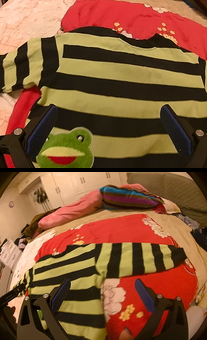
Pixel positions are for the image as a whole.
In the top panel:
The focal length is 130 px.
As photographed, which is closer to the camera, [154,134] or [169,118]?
[169,118]

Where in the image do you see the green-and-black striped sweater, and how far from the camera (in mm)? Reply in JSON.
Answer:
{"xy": [118, 84], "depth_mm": 271}

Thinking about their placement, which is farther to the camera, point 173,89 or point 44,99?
point 173,89

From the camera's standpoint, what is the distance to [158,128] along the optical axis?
0.717ft

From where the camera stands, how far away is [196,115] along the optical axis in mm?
227

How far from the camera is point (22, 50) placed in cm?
28.8

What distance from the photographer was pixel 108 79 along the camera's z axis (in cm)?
27.6

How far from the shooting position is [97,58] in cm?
29.7

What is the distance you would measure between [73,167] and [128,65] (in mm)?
251

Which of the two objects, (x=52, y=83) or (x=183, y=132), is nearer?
(x=183, y=132)

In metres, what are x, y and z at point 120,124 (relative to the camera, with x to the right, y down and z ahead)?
(0.032, 0.079, 0.234)

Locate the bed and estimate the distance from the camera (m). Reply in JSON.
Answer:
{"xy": [6, 27], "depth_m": 0.383}

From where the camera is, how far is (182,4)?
554 millimetres

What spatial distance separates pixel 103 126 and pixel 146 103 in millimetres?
102

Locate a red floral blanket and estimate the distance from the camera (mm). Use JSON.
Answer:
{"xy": [148, 23], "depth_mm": 384}

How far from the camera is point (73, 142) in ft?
0.668

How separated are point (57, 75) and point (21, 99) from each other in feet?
0.338

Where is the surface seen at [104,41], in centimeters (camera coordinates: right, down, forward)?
(0.3, -11.1, 32.0)

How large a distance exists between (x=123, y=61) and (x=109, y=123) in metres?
0.151

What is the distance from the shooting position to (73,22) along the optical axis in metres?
0.343
